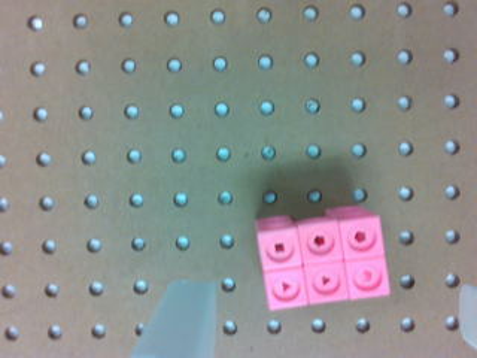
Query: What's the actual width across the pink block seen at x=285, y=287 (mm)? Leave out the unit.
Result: 18
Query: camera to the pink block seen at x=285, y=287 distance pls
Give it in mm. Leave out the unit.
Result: 222
